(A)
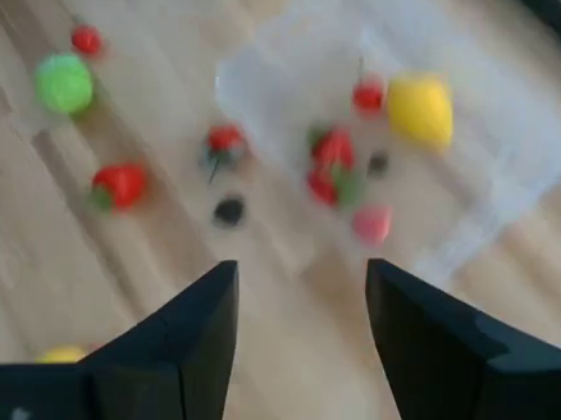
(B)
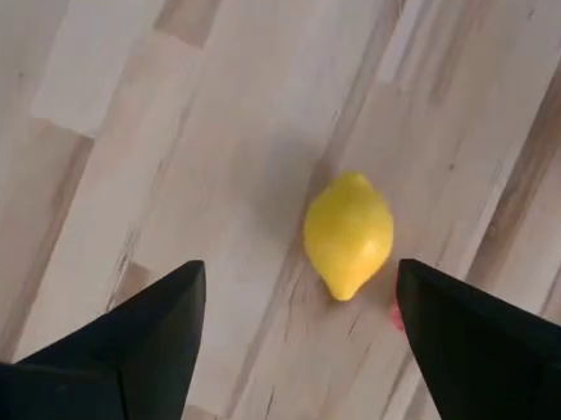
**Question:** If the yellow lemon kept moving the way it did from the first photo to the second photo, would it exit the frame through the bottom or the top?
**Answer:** the bottom

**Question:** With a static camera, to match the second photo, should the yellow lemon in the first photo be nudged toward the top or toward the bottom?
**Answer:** toward the bottom

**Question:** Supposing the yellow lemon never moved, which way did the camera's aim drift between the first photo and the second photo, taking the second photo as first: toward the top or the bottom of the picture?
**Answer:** the bottom

